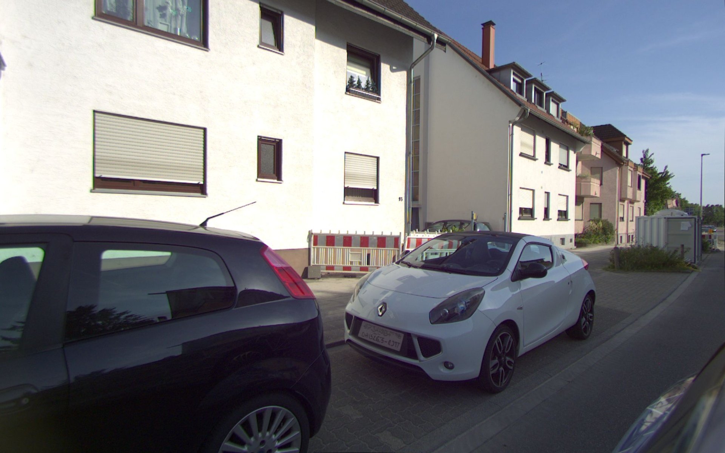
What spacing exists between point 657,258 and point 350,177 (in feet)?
36.0

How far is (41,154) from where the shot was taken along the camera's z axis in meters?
5.83

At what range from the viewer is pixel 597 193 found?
26.8 m

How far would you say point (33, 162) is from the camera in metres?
5.78

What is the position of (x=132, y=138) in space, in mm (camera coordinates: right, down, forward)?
(-3987, -1426, 6642)

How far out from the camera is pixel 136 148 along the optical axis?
6.64 m

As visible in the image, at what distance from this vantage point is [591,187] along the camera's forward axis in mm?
25854

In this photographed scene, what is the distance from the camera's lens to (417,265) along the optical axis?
428 centimetres

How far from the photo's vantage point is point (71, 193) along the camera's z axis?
6.08m

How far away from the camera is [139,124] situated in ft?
22.0

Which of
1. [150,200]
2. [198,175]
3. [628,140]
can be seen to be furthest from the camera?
[628,140]

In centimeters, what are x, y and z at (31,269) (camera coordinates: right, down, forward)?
(-132, 18, 152)

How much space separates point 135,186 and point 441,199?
46.0 feet

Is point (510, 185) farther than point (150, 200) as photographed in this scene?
Yes

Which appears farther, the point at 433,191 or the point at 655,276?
the point at 433,191

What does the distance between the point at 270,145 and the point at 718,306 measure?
30.3 feet

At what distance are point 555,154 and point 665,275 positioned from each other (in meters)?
9.66

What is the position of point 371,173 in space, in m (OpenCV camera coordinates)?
(0.38, -1.30, 10.35)

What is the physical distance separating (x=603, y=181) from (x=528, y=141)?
17.1 meters

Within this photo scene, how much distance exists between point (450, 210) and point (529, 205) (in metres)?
3.62

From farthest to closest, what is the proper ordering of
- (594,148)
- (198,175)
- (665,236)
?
(594,148) > (665,236) > (198,175)

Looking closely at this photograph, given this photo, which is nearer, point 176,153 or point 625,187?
point 176,153

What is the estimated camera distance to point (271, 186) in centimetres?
824
